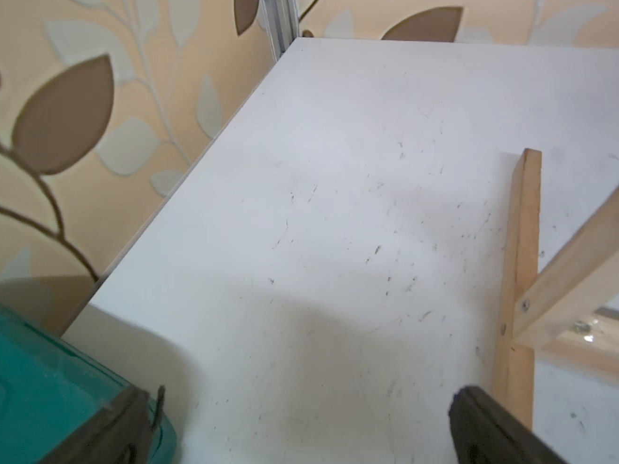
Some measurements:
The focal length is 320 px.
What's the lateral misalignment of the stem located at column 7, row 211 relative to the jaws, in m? 0.215 m left
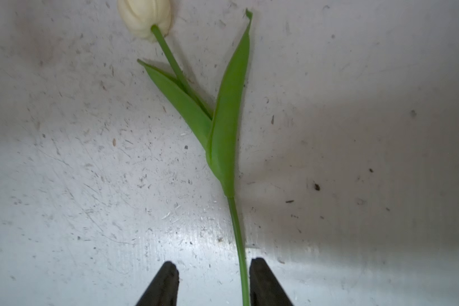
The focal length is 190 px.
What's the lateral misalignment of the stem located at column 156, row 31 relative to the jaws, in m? 0.041 m left
